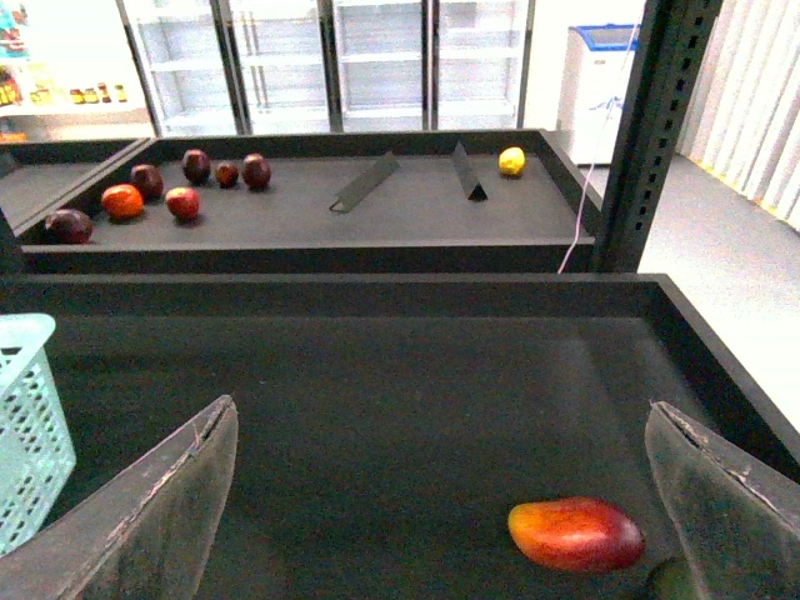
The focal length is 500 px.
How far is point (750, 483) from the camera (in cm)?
7.5
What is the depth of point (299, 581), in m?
0.471
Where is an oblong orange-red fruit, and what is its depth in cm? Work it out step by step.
Pixel: (576, 535)
Opposite edges: (510, 535), (643, 535)
Size in the image = 643 - 510 = 133 px
True size ~ 12.1 cm
Depth = focal length * true size / size in the image = 500 * 12.1 / 133 = 45.5 cm
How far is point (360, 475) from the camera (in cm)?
57.5
